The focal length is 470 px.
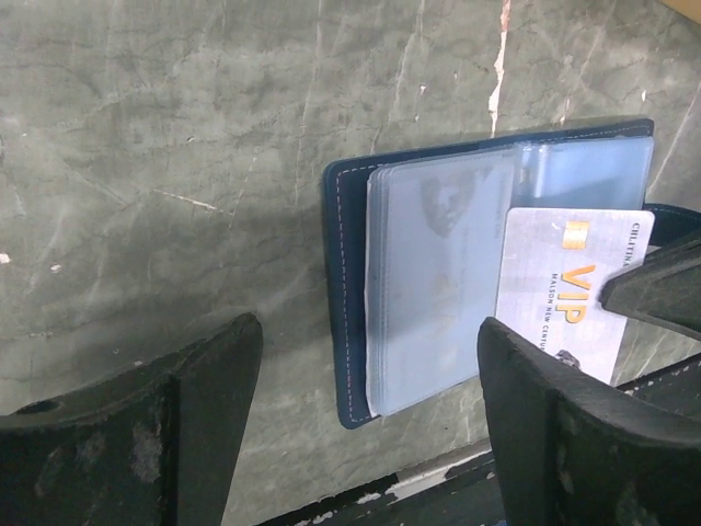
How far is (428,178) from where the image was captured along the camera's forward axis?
0.148 meters

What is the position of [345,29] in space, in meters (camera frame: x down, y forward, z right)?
(-0.067, 0.136, -0.001)

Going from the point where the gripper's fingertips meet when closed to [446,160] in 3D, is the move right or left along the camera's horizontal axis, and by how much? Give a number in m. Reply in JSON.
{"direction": "right", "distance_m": 0.026}

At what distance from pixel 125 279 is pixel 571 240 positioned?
152mm

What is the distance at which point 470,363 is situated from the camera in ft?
0.627

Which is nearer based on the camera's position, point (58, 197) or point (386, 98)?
point (58, 197)

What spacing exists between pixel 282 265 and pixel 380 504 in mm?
128

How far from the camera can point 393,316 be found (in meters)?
0.164

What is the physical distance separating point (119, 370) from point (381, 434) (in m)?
0.106

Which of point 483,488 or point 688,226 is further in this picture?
point 483,488

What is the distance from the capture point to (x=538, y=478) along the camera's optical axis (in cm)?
8.5

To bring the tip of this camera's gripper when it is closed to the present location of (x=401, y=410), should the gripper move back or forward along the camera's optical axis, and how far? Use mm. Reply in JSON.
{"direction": "forward", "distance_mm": 34}

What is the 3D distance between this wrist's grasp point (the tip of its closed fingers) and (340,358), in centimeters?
2.7

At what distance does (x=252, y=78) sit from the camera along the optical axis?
0.130 meters

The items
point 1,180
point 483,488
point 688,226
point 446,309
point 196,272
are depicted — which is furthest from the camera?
point 483,488

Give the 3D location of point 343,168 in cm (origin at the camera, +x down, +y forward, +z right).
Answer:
(-2.8, 14.0, -0.2)

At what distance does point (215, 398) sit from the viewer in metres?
0.111

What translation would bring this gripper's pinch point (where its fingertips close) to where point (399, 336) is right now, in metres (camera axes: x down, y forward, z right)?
(0.008, 0.019, 0.012)

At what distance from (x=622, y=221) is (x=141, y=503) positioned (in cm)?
16.9

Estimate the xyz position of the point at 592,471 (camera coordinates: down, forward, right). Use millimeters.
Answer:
(29, 62, 33)

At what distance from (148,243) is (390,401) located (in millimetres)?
101

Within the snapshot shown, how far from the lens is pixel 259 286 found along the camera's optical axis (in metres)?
0.152

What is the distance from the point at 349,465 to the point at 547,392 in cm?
13.4

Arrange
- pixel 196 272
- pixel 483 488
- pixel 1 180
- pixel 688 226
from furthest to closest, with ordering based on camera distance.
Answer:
pixel 483 488 → pixel 688 226 → pixel 196 272 → pixel 1 180

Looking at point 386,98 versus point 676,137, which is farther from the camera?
point 676,137

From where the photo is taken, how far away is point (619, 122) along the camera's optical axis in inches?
7.72

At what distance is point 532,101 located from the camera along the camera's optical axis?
0.172 meters
